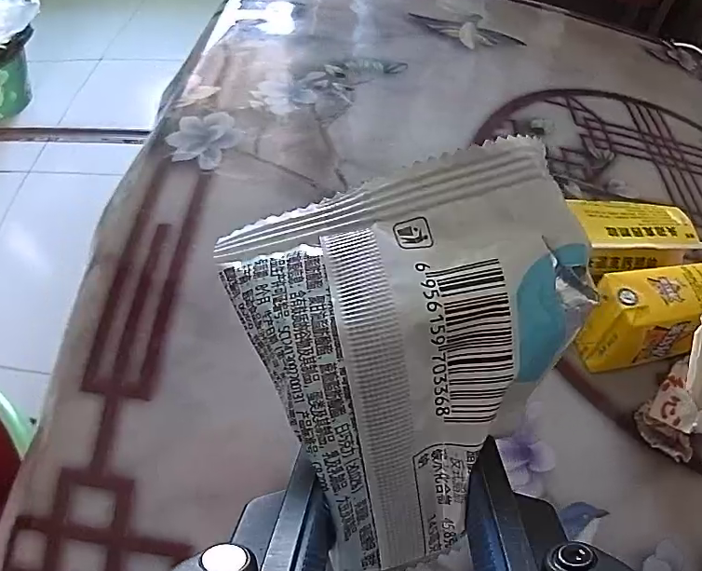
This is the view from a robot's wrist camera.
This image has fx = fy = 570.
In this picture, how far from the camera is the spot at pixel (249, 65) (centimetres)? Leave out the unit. 46.8
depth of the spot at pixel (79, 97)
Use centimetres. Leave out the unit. 158.6
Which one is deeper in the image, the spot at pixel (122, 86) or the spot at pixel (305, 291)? spot at pixel (122, 86)
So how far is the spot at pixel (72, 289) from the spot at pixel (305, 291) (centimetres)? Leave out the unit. 123.3
